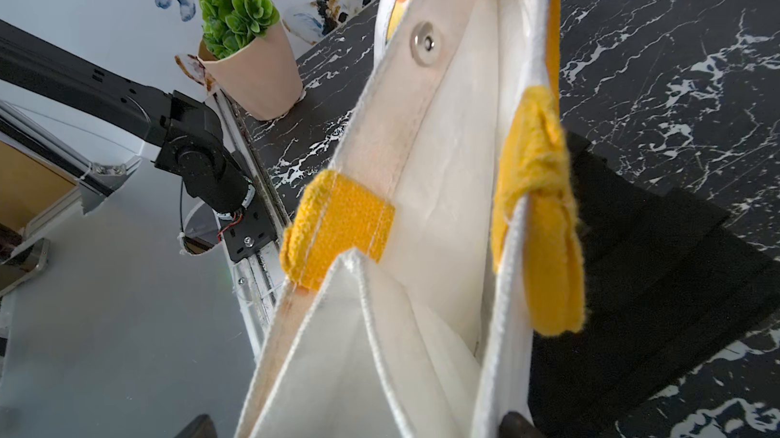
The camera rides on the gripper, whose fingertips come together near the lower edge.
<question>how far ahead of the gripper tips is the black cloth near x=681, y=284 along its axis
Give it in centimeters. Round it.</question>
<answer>16</answer>
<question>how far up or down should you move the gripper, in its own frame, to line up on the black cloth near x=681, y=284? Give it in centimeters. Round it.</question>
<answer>down 5</answer>
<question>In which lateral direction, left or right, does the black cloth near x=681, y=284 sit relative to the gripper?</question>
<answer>right</answer>
